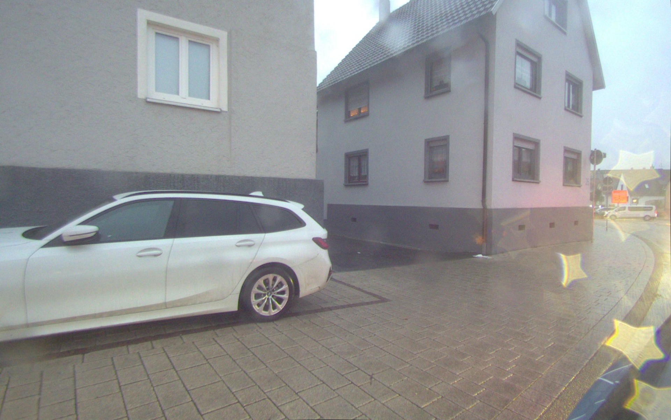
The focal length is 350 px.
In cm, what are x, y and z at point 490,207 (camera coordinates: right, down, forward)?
(462, 3, 1003)

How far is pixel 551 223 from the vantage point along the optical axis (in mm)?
12190

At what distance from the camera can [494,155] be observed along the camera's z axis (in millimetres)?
9966

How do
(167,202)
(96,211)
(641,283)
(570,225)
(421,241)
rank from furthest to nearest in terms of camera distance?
(570,225)
(421,241)
(641,283)
(167,202)
(96,211)

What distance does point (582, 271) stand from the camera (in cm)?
775

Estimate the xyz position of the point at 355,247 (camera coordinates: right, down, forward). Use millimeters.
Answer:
(767, 1279, 10978)

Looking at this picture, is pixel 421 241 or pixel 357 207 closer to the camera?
pixel 421 241

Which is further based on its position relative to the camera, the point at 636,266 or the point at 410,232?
the point at 410,232

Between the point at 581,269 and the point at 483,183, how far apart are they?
10.7 feet

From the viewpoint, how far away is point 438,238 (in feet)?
37.5

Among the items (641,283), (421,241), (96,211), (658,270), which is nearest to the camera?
(96,211)

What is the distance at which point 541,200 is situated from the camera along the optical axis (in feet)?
38.8

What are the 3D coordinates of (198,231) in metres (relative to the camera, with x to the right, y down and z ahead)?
(-1.41, 0.26, 3.70)

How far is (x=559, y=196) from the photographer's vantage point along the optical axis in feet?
41.8

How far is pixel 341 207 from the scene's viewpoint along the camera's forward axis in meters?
15.8

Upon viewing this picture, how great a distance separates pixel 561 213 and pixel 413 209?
550 centimetres

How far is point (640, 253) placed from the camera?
10947mm

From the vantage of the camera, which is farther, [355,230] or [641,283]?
[355,230]

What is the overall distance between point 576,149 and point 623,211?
44.4m

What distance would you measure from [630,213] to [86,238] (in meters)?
60.4

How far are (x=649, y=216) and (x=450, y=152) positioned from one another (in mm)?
50881

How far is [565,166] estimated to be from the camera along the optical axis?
42.5 feet

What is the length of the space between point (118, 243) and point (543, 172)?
12770 millimetres
